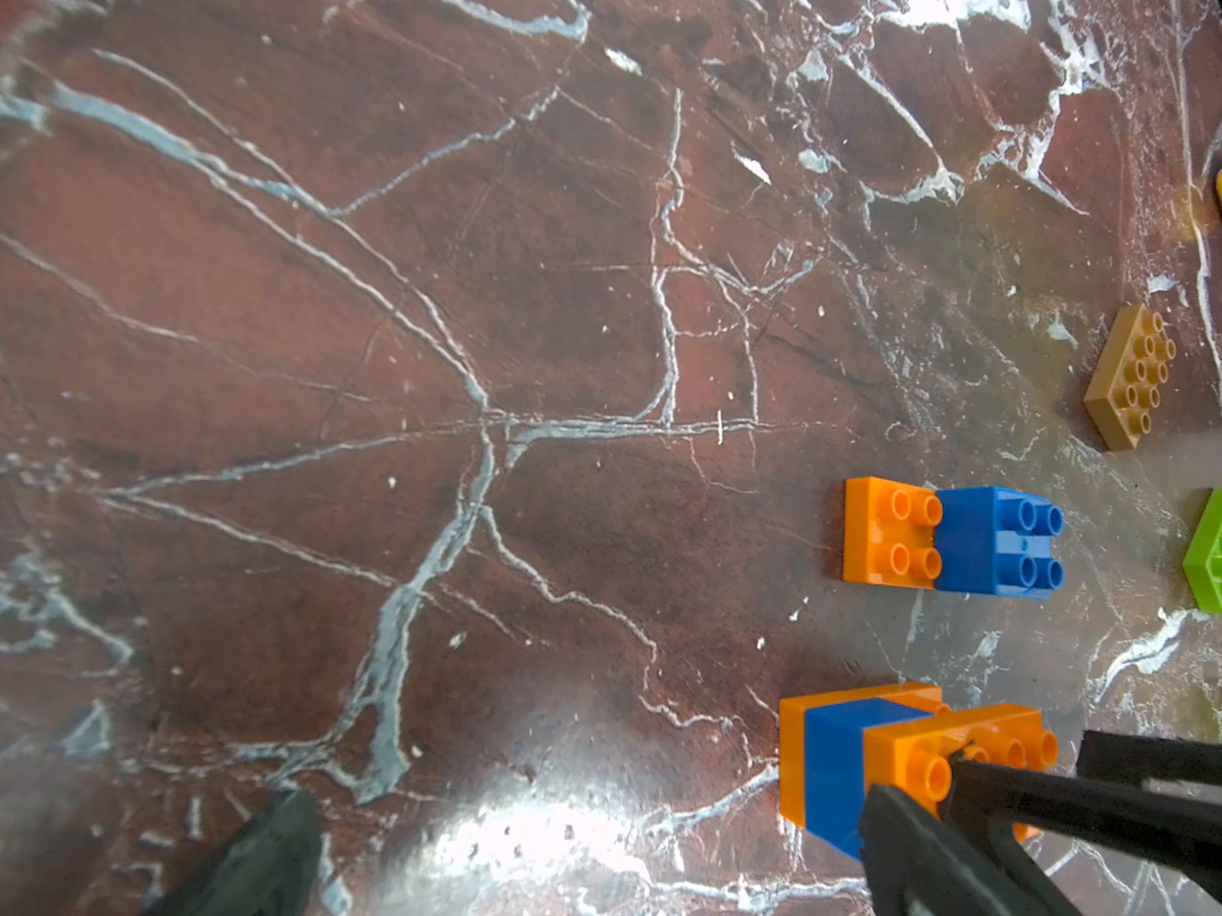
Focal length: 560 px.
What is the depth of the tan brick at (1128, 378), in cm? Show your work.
True span: about 6.8 cm
Endpoints: (1106, 446), (1151, 309)
Span in the image = sqrt((1151 - 1106)^2 + (446 - 309)^2) = 144 px
Depth = focal length * true span / span in the image = 560 * 6.8 / 144 = 26.4 cm
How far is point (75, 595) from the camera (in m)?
0.099
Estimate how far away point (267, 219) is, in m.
0.116
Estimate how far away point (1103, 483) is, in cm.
26.4
